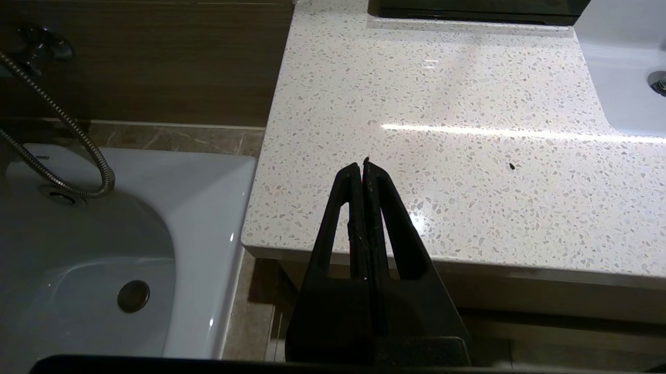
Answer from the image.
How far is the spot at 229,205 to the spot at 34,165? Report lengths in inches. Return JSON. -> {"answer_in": 13.2}
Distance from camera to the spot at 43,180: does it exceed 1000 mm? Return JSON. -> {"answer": false}
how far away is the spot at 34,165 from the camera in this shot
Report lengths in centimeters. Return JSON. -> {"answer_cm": 55.3}
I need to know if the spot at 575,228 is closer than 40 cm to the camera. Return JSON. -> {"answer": true}
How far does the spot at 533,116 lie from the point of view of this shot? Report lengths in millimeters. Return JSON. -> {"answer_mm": 316}
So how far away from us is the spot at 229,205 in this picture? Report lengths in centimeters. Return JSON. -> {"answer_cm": 53.3}
